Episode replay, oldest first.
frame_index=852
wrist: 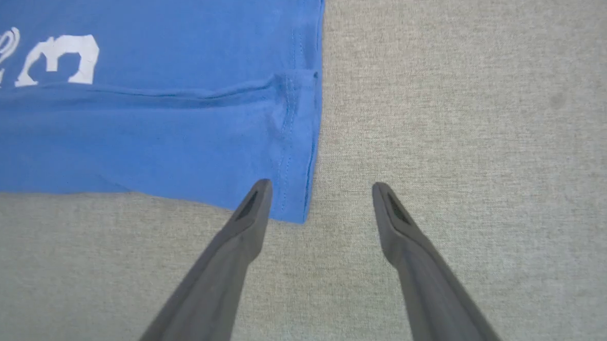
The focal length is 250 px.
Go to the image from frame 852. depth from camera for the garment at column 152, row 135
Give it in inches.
6.9
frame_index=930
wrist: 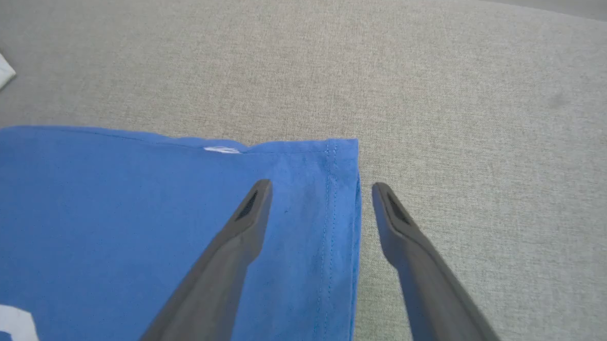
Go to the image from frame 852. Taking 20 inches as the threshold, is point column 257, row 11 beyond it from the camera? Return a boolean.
false
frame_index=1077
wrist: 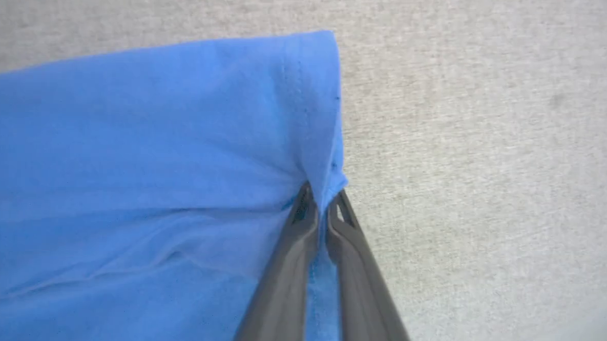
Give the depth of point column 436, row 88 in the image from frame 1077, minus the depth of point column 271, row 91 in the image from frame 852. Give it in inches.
-1.8
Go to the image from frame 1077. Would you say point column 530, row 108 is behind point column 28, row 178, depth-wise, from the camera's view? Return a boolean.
true
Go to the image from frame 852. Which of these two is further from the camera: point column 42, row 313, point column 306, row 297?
point column 42, row 313
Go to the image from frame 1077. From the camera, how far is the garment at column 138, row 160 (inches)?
3.9
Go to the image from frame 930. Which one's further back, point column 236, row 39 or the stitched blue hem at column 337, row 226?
point column 236, row 39
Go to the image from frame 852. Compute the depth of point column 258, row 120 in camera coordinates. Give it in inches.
6.3
